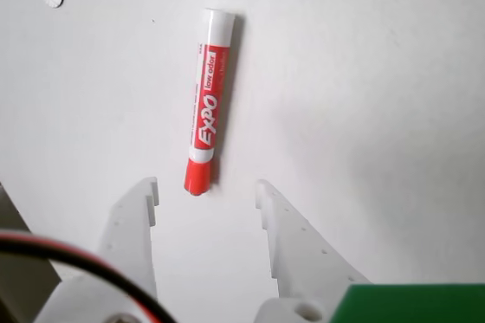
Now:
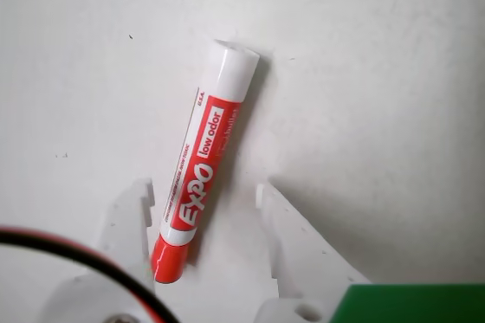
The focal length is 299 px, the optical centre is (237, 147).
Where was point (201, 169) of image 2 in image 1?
[208, 99]
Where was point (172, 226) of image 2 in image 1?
[195, 146]
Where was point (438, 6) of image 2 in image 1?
out of view
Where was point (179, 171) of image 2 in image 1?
[195, 105]
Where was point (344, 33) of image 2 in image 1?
out of view
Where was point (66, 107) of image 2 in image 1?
[116, 81]
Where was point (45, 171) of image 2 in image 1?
[106, 133]
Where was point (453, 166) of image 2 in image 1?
[377, 65]
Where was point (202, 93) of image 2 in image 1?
[200, 45]
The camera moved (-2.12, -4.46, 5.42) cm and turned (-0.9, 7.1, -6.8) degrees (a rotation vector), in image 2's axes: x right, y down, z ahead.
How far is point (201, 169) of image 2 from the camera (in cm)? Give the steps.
Same point in image 1: (208, 99)
Lens distortion: small
Without the rotation = (208, 99) rotated by (0.9, -7.1, 6.8) degrees = (176, 88)
Shift in y = 88 - 169 = -81 px
Pixels from centre = 88 - 147 = -59 px
Depth = (focal length * move down - pixels from centre * move ahead) / shift = (299 * (-4.46) - (-59) * 5.42) / (-81) = (-1333.54 - (-319.78)) / (-81) = -1013.76 / (-81) = 12.5 cm
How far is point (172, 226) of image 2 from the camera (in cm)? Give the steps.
Same point in image 1: (195, 146)
Lens distortion: small
Without the rotation = (195, 146) rotated by (0.9, -7.1, 6.8) degrees = (157, 134)
Shift in y = 134 - 226 = -92 px
Pixels from centre = 134 - 147 = -13 px
Depth = (focal length * move down - pixels from centre * move ahead) / shift = (299 * (-4.46) - (-13) * 5.42) / (-92) = (-1333.54 - (-70.46)) / (-92) = -1263.08 / (-92) = 13.7 cm
